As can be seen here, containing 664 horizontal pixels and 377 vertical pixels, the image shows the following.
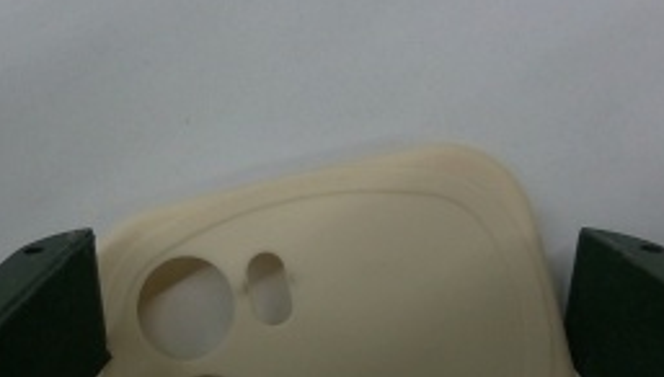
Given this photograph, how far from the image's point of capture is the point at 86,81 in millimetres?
115

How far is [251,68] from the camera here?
11.5 cm

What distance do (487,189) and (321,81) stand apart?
38 millimetres

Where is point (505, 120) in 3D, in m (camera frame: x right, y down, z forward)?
(0.033, -0.013, 0.112)

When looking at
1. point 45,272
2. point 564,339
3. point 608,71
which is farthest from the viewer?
point 608,71

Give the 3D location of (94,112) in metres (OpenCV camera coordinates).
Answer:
(-0.050, -0.016, 0.114)

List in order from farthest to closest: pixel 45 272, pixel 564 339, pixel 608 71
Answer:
pixel 608 71 → pixel 564 339 → pixel 45 272

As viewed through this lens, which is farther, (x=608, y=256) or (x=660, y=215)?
(x=660, y=215)

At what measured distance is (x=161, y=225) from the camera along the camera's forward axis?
0.345 feet

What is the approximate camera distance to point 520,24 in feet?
0.377

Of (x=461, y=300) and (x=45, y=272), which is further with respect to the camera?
(x=461, y=300)

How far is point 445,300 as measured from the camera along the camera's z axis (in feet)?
0.333

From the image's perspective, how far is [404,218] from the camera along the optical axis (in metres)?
0.104

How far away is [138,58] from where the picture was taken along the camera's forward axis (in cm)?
11.6

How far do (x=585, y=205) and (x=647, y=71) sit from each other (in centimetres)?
2.9

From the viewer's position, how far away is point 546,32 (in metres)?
0.115

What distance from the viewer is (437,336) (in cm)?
10.1

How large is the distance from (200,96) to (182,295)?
0.040m

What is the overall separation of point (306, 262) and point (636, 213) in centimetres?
6.3

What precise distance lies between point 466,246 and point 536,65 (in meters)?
0.039

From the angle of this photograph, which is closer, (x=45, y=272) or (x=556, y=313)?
(x=45, y=272)

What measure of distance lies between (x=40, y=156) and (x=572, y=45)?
109 mm

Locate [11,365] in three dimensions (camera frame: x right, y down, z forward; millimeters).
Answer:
(-38, 21, 62)
